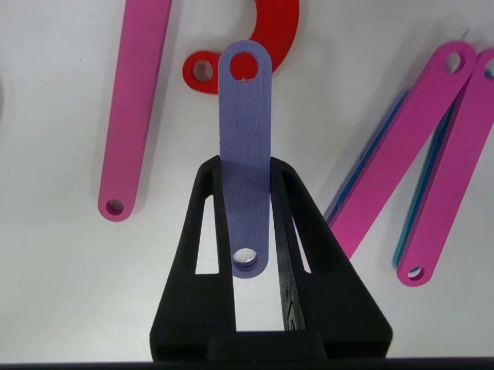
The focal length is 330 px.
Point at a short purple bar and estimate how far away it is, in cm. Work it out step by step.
Location: (245, 134)
Edge pixels: (245, 40), (245, 278)
Size in pixels = 278 - 40 = 238 px
Real size: about 8.8 cm
Depth = focal length * real size / size in pixels = 330 * 8.8 / 238 = 12.2 cm
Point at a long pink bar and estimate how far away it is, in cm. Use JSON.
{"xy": [133, 108], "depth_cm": 15.4}
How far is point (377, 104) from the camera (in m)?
0.165
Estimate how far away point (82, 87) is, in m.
0.156
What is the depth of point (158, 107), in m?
0.161
